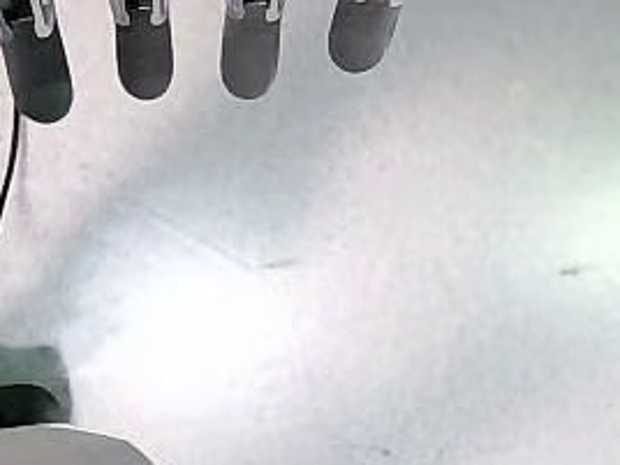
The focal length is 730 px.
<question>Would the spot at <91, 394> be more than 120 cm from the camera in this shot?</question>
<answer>No</answer>
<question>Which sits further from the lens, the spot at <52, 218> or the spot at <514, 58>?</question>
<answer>The spot at <514, 58></answer>
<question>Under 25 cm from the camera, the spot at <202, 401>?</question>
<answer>No</answer>
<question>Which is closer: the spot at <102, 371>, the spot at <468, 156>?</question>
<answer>The spot at <102, 371></answer>
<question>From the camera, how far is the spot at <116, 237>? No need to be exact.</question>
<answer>About 54 cm</answer>
